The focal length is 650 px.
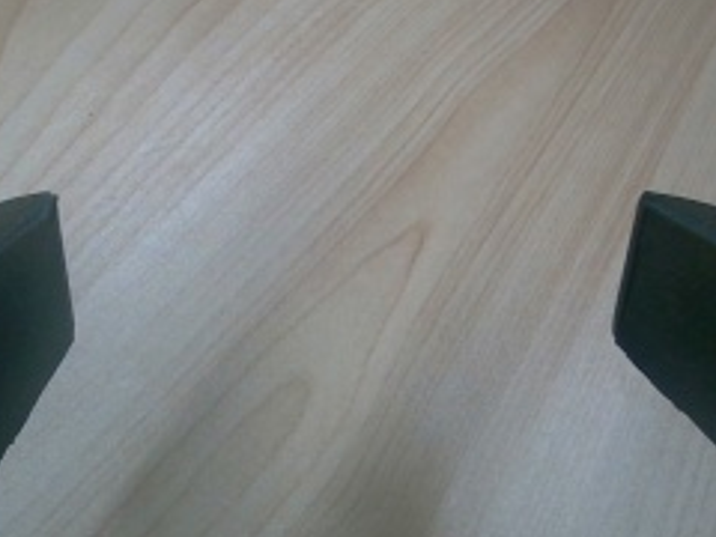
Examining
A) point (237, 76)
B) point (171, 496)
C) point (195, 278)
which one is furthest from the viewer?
point (237, 76)

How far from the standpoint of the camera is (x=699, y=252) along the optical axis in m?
0.083

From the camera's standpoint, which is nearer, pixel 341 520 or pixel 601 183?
pixel 341 520

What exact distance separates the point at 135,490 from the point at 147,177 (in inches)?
2.80

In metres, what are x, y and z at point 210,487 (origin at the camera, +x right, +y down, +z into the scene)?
(-0.027, 0.040, 0.118)

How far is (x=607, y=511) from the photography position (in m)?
0.131

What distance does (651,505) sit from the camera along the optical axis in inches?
5.25

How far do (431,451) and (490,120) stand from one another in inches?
3.67

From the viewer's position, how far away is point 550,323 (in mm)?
150

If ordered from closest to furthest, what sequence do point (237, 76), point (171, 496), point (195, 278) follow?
point (171, 496), point (195, 278), point (237, 76)

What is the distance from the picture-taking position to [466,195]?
164mm

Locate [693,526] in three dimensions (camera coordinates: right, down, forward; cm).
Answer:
(6.5, 5.0, 13.3)

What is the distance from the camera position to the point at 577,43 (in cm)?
20.2

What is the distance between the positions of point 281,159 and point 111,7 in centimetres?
7.1

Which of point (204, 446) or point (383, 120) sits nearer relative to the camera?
point (204, 446)

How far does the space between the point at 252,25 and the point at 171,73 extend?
0.098 feet

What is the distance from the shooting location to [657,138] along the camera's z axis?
187 mm

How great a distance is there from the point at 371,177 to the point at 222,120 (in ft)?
0.134

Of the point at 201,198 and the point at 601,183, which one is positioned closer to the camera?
the point at 201,198

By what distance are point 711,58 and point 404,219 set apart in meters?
0.125

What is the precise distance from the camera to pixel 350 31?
0.187 m

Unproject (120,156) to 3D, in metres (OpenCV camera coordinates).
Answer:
(-0.057, -0.027, 0.150)

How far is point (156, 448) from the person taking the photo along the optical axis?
119 millimetres
